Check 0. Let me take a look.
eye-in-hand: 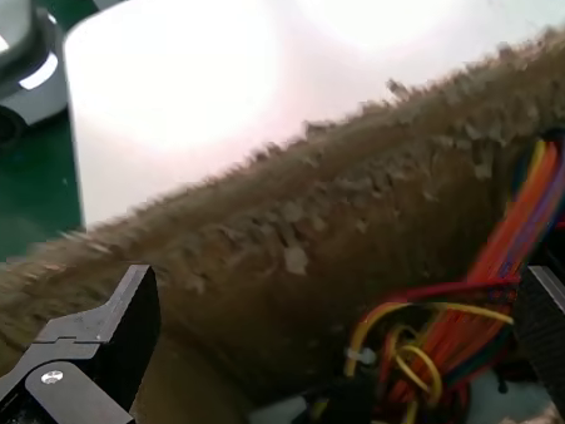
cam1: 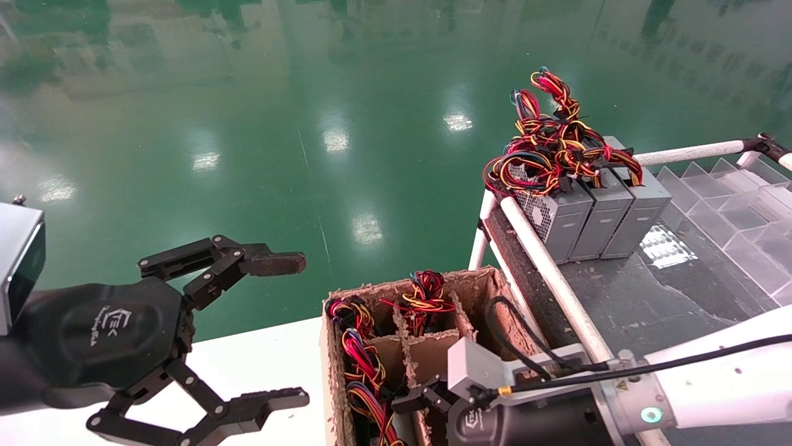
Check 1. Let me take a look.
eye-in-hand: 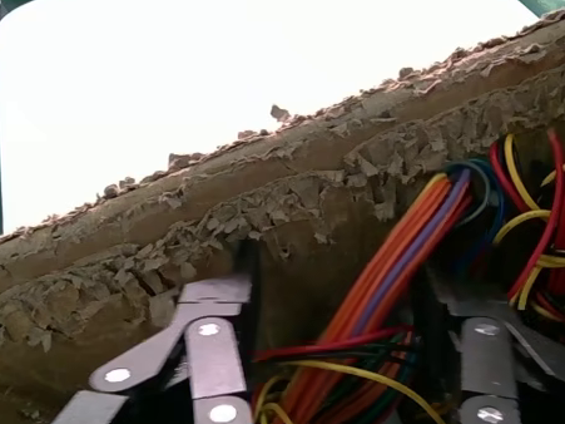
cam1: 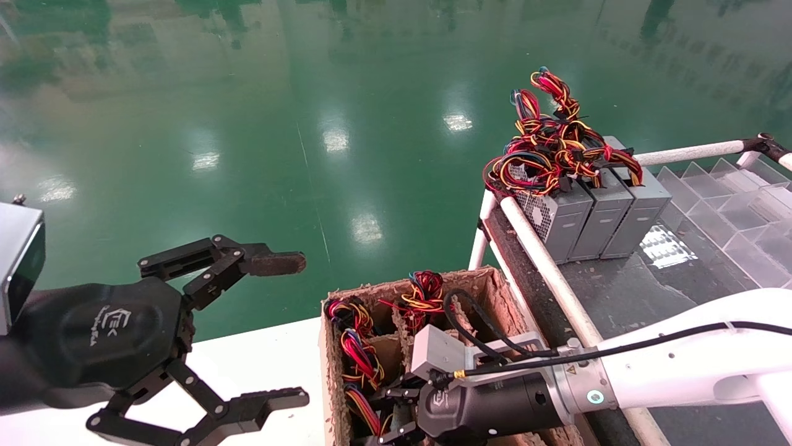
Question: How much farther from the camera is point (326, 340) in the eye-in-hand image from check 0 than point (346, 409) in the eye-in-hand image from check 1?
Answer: 8.2 cm

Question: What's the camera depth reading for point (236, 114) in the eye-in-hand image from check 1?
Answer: About 55.3 cm

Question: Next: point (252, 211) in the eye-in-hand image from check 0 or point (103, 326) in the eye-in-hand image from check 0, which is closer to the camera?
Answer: Point (103, 326) in the eye-in-hand image from check 0

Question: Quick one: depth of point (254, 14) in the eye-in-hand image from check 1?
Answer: About 63.7 cm

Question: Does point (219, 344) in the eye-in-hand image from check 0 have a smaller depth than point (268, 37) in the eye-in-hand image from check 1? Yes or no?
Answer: Yes

